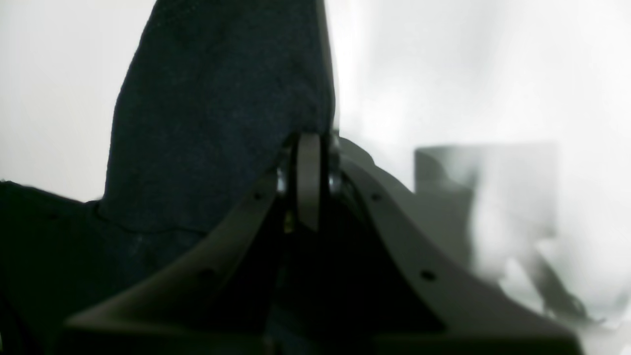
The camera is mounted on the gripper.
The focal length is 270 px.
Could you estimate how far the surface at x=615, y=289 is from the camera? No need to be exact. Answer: About 0.09 m from the camera.
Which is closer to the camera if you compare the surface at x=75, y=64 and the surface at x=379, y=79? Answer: The closer one is the surface at x=379, y=79.
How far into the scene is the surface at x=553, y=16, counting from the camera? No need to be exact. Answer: It's about 0.09 m away.
